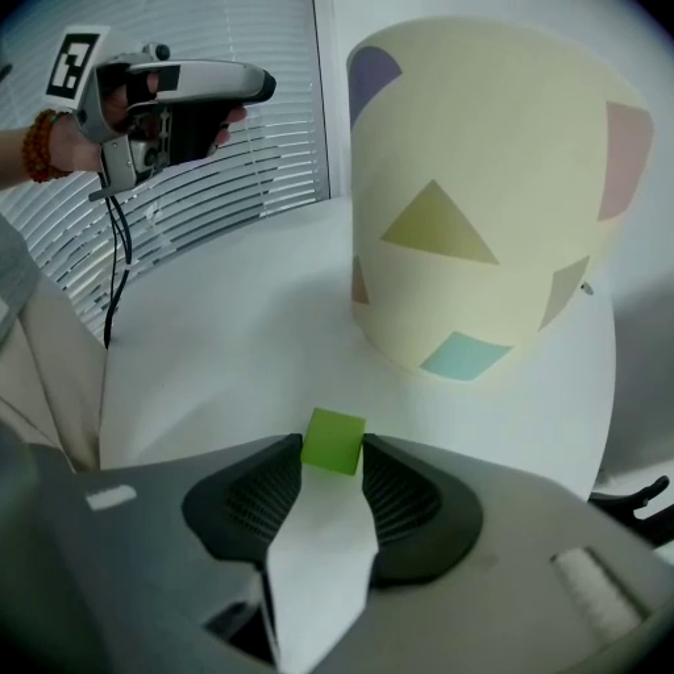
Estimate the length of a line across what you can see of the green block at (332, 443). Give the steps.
Actual span ≈ 3.3 cm
Edge pixels: (326, 471), (339, 414)
Span in pixels = √((339 − 326)² + (471 − 414)²) = 58 px
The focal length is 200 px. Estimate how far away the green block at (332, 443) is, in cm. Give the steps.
Depth = focal length × actual span / span in pixels = 200 × 3.3 / 58 = 11.4 cm
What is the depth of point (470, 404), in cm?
13.0
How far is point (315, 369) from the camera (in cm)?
16.0
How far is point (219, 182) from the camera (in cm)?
30.1
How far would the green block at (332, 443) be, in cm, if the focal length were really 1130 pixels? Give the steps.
Depth = focal length × actual span / span in pixels = 1130 × 3.3 / 58 = 64.3 cm
